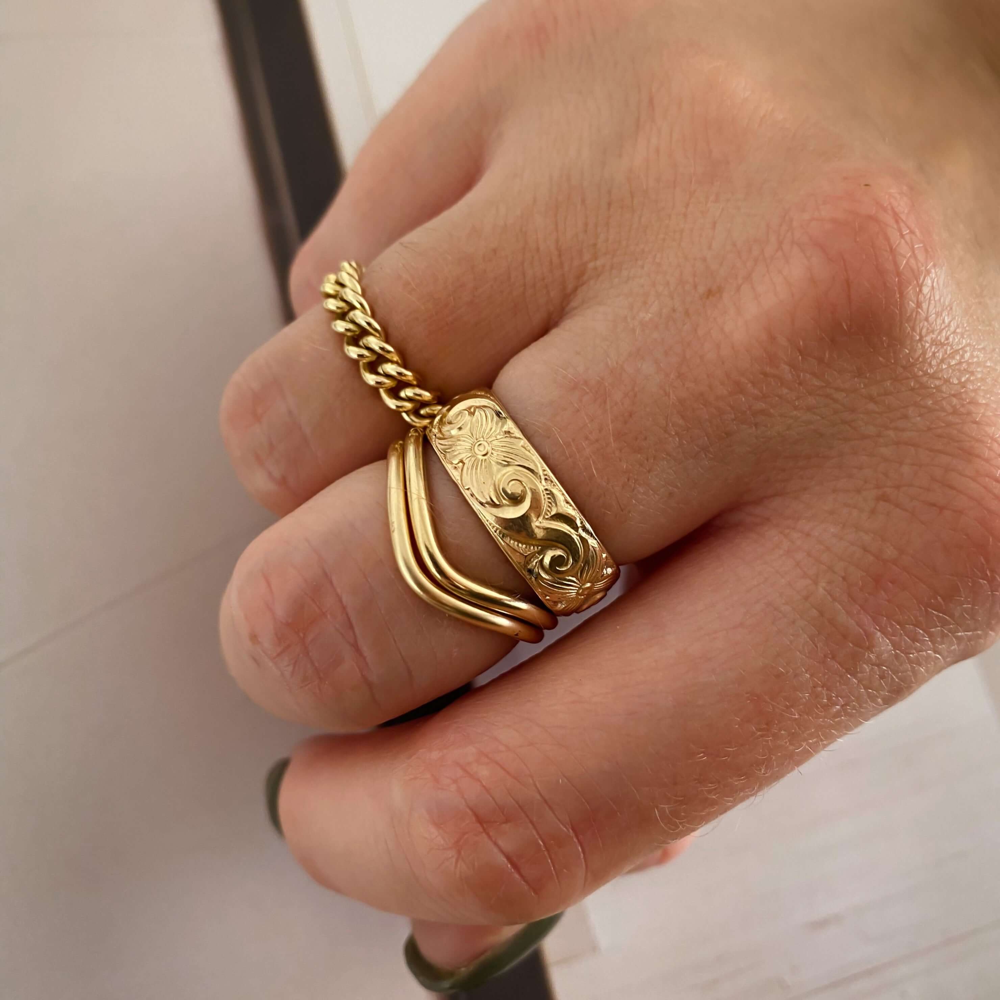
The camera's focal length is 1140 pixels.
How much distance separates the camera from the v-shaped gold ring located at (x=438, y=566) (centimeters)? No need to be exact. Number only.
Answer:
10
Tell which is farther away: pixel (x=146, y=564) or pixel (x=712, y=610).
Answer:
pixel (x=146, y=564)
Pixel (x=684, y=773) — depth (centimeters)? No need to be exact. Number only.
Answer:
10
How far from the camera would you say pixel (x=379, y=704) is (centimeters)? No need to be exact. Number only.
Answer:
10
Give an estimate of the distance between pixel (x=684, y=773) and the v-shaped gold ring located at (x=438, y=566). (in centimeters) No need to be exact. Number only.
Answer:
3
